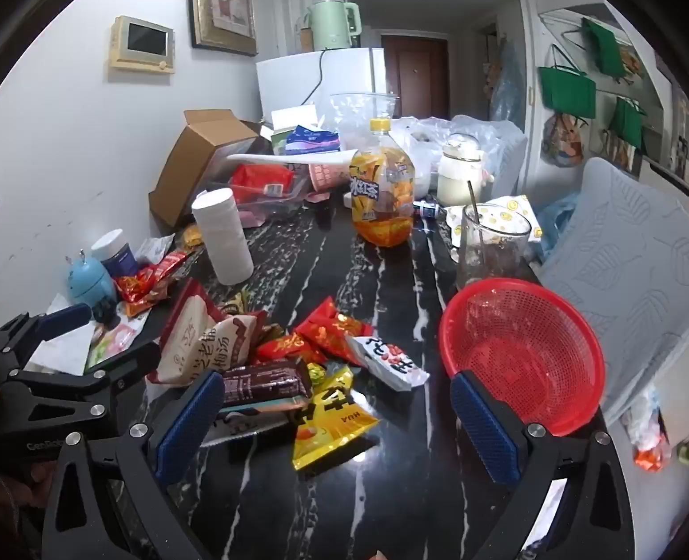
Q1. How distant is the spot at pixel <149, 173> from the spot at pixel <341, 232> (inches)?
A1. About 19 inches, straight-line.

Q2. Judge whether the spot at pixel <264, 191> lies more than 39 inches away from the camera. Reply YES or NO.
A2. NO

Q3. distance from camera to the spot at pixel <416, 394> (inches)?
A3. About 9 inches.

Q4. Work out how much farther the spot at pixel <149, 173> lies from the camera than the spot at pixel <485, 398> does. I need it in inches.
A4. 16 inches.

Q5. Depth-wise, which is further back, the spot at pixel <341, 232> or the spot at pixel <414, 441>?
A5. The spot at pixel <341, 232>, it's more distant.

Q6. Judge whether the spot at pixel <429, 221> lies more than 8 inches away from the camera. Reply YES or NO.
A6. YES

